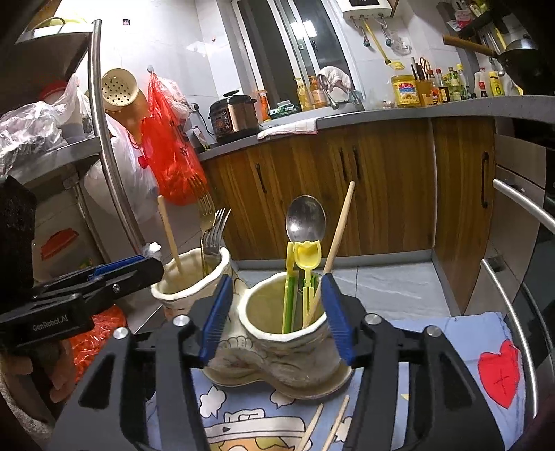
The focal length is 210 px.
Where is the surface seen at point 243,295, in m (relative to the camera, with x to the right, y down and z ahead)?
(-0.028, 0.060, 0.181)

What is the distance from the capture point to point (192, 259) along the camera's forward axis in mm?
212

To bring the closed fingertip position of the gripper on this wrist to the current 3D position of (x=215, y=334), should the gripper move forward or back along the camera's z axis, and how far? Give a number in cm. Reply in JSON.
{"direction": "back", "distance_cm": 4.7}

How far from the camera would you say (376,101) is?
101.9cm

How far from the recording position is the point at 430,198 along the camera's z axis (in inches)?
31.18

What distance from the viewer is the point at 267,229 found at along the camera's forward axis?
116.9 cm

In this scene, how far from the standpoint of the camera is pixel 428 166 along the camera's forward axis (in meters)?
0.736

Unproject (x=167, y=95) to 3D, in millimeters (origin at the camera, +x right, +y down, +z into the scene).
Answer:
(-516, -629, 781)

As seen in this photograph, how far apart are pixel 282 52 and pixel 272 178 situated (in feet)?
3.803

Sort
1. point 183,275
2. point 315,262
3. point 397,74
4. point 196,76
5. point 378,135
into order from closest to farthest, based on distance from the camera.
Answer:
point 315,262 → point 183,275 → point 378,135 → point 397,74 → point 196,76

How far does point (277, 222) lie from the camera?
112.6 cm

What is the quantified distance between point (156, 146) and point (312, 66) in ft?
4.215

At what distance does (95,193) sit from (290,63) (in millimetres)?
1567

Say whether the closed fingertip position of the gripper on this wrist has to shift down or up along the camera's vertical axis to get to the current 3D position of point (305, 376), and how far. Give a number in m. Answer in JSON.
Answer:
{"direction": "down", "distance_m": 0.084}

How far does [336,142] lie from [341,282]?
687 millimetres

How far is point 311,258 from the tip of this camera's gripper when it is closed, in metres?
0.060

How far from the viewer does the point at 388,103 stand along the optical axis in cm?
97.3

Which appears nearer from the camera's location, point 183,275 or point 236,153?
point 183,275

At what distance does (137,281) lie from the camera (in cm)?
11.7

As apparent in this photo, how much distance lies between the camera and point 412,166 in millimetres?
766

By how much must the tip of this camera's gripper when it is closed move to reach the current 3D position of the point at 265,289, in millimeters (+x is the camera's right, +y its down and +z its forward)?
(-10, 21, 63)

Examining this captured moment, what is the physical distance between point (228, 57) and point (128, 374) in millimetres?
1697

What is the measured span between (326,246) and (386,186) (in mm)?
438

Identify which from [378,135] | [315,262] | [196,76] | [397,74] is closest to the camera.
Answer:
[315,262]

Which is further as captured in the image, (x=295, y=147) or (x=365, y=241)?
(x=365, y=241)

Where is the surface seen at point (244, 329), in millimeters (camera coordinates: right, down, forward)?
(-24, 80, 154)

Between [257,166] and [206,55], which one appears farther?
[206,55]
